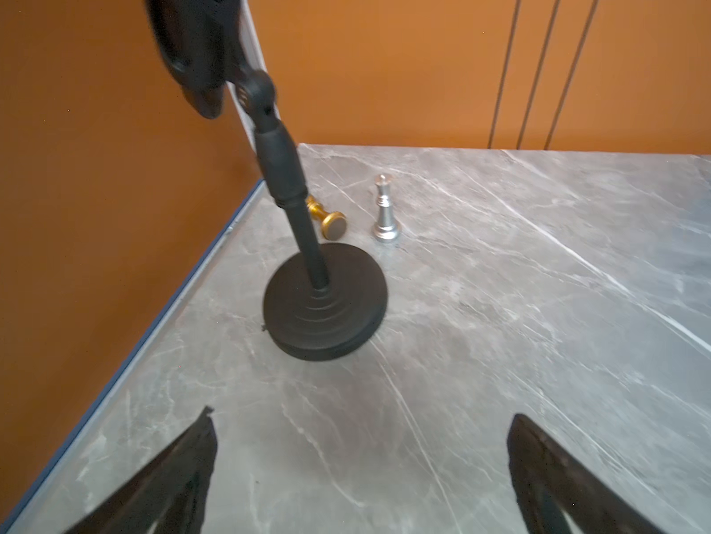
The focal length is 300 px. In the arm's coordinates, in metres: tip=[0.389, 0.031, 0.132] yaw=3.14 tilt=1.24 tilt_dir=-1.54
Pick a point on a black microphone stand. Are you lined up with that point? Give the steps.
Black microphone stand: at (326, 300)
Spot straight below the gripper: (382, 498)
Gap right in the picture ~ -0.040 m
Gap up in the picture ~ 0.125 m
Picture right, in the arm's axes = (cos(yaw), sin(yaw)) = (cos(3.14), sin(3.14)) = (-1.000, 0.002)
Picture up, in the arm's axes = (-sin(yaw), cos(yaw)) = (-0.002, -1.000)
Move = gap right * picture right + gap up * picture up = -0.040 * (-1.000, 0.002) + 0.125 * (-0.002, -1.000) = (0.040, -0.125) m
Goal = tip + move = (0.389, 0.031) + (0.040, -0.125) = (0.429, -0.094) m
Distance to move = sqrt(0.040**2 + (-0.125)**2) = 0.131 m
Lined up (within 0.02 m)? 0.131 >= 0.02, so no
